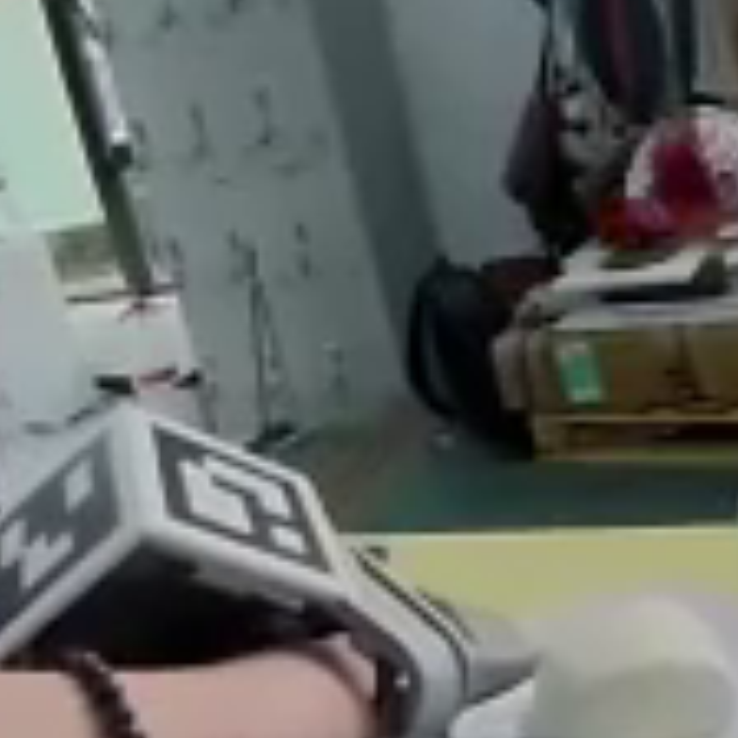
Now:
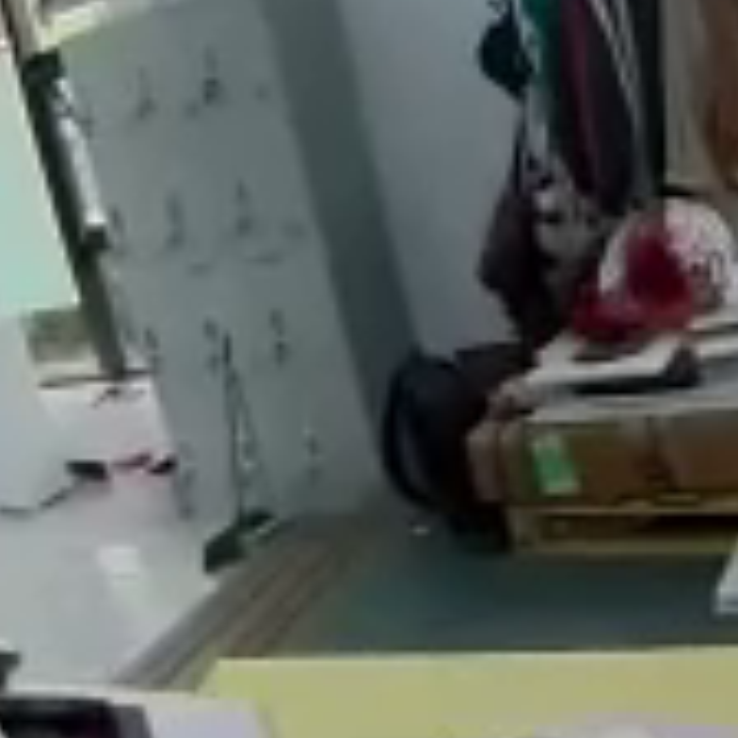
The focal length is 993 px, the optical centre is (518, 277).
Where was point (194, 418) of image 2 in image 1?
[219, 331]
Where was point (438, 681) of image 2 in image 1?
[460, 586]
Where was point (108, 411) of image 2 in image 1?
[134, 327]
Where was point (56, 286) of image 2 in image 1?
[80, 203]
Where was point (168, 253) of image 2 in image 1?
[191, 166]
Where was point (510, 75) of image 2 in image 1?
out of view
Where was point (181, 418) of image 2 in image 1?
[205, 332]
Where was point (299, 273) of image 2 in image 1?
[323, 183]
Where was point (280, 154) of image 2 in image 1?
[303, 64]
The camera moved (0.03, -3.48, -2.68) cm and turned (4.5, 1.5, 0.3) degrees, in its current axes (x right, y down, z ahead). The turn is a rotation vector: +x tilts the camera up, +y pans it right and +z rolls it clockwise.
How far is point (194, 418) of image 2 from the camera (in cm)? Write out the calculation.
In image 1: (219, 331)
Lens distortion: too large to triangulate
Depth ≈ 349.5 cm
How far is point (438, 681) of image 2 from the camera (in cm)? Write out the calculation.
In image 1: (460, 586)
Lens distortion: too large to triangulate
Depth ≈ 56.8 cm
